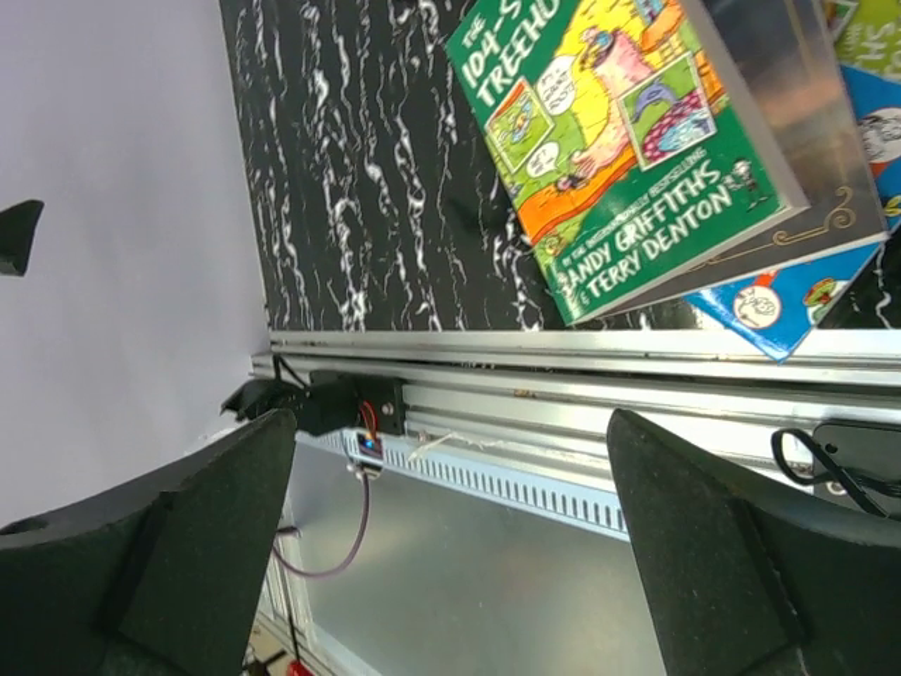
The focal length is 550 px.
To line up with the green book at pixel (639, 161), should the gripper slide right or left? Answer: right
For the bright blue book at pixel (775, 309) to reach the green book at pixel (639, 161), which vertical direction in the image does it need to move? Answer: up
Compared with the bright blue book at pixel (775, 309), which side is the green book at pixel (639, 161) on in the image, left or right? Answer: left
